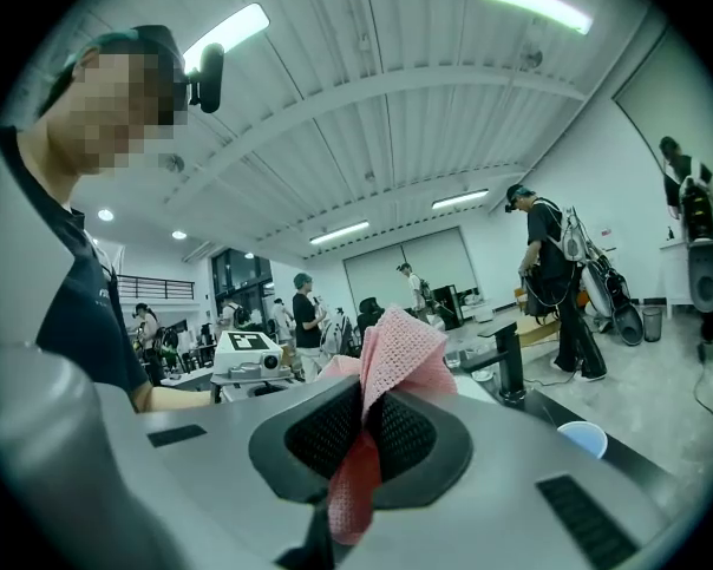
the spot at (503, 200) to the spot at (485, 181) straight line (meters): 1.1
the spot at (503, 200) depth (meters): 3.4
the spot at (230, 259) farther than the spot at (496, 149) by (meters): 2.7
